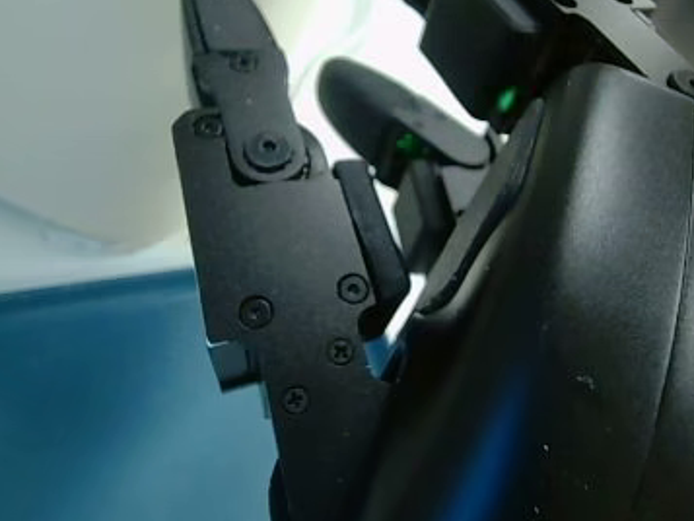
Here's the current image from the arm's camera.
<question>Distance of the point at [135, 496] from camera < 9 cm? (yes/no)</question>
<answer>No</answer>
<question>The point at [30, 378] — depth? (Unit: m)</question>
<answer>Close to 0.216 m.</answer>
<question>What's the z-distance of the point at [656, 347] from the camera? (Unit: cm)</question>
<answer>Depth: 5.8 cm.</answer>
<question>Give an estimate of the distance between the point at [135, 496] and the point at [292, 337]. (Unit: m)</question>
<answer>That's roughly 0.168 m.</answer>
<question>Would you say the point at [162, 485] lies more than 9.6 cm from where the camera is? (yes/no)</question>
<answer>Yes</answer>
